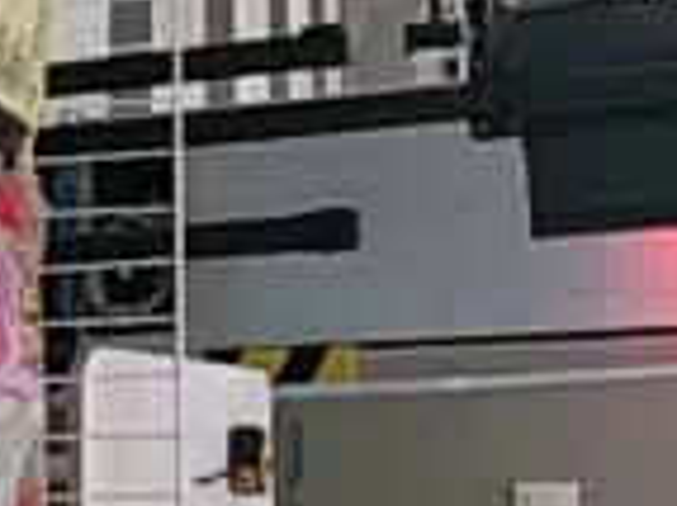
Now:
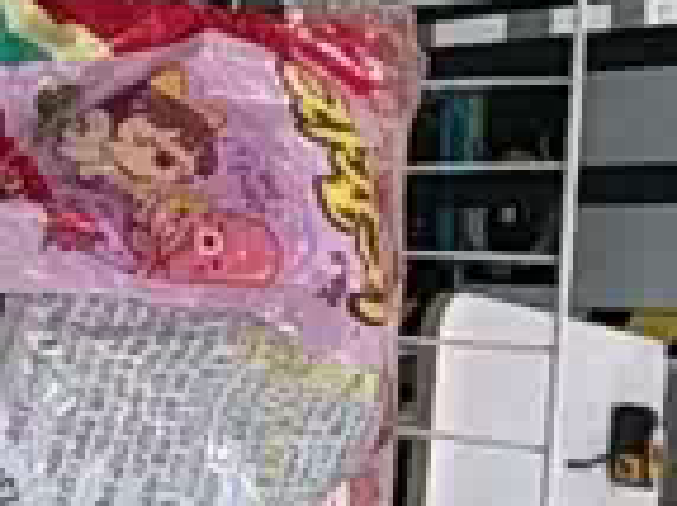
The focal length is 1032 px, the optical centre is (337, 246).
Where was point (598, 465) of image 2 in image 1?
[220, 479]
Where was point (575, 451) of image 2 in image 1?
[200, 469]
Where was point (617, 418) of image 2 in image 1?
[233, 438]
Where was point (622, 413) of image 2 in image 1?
[237, 434]
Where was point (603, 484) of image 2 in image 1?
[226, 495]
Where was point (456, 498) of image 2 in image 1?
out of view
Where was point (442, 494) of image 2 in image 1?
out of view
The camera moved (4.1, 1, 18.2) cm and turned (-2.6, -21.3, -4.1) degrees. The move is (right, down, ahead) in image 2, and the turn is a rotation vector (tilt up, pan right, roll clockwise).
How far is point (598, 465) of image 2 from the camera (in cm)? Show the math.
Match in image 1: (220, 479)
Lens distortion: small
Corrected for the turn = (220, 479) rotated by (2.6, 21.3, 4.1) degrees = (594, 440)
Parallax in y = 440 − 465 = -25 px
Pixels from centre = 440 − 246 = 194 px
Depth = (focal length × move down − pixels from centre × move ahead) / parallax = (1032 × 1 − 194 × 18.2) / (-25) = (1032 − 3530.8) / (-25) = -2498.8 / (-25) = 100.0 cm
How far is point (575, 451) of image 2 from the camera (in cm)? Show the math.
Match in image 1: (200, 469)
Lens distortion: small
Corrected for the turn = (200, 469) rotated by (2.6, 21.3, 4.1) degrees = (574, 427)
Parallax in y = 427 − 451 = -24 px
Pixels from centre = 427 − 246 = 181 px
Depth = (focal length × move down − pixels from centre × move ahead) / parallax = (1032 × 1 − 181 × 18.2) / (-24) = (1032 − 3294.2) / (-24) = -2262.2 / (-24) = 94.3 cm
